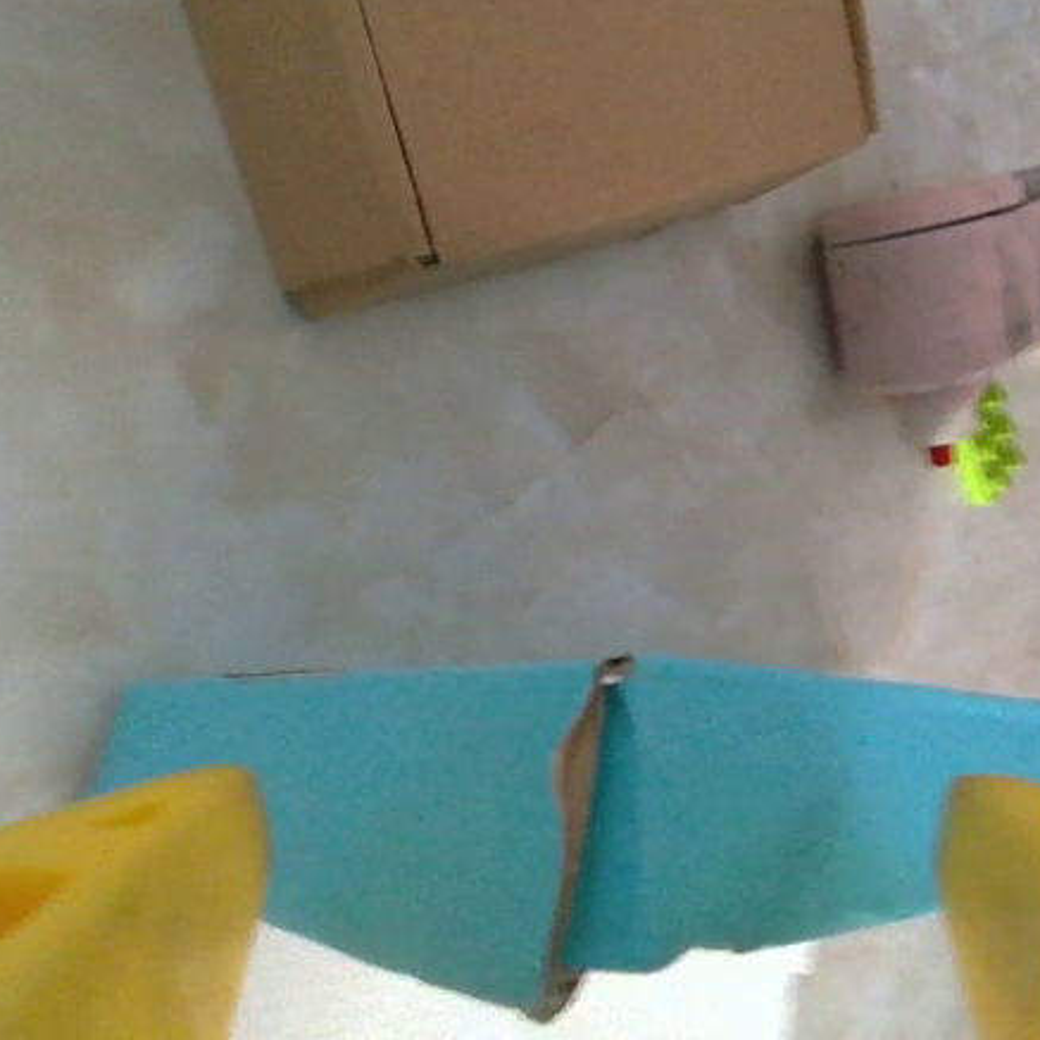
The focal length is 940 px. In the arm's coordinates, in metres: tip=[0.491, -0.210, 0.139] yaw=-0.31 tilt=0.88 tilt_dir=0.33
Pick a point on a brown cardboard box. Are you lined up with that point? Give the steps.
Brown cardboard box: pixel (470, 86)
Where the gripper would land if lowered straight down: (576, 809)
Error right in the image ≈ 0.028 m (as if seen from straight overhead; perspective puts the point's pixel left of the landing spot)
Error up in the image ≈ 0.102 m
Image right, in the arm's axes = (cos(yaw), sin(yaw)) = (cos(-0.31), sin(-0.31)) = (0.952, -0.305)
Image up, in the arm's axes = (-sin(yaw), cos(yaw)) = (0.305, 0.952)
Move = error right × image right + error up × image up = 0.028 × (0.952, -0.305) + 0.102 × (0.305, 0.952) = (0.058, 0.089) m
Goal = tip + move = (0.491, -0.210) + (0.058, 0.089) = (0.549, -0.121) m
Distance to move = √(0.058² + 0.089²) = 0.106 m
Lined up (within 0.02 m)? 0.106 ≥ 0.02, so no
